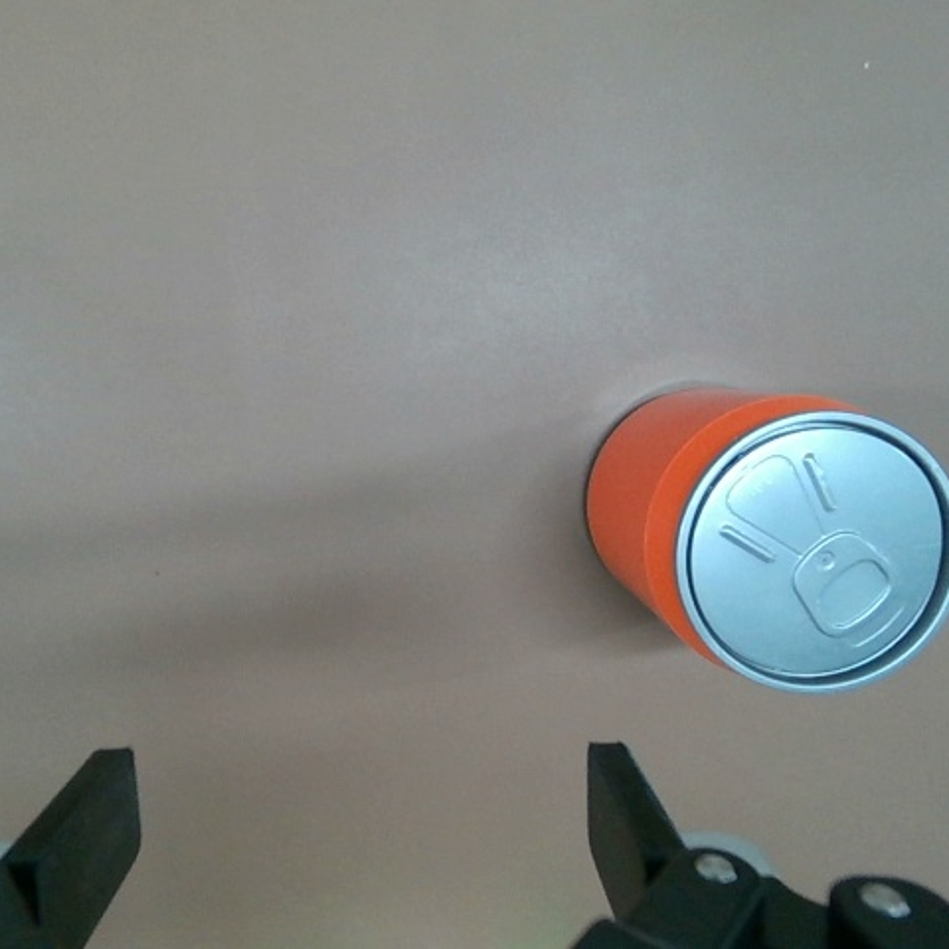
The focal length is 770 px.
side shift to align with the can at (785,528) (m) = right by 0.226
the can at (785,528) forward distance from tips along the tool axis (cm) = 27.1
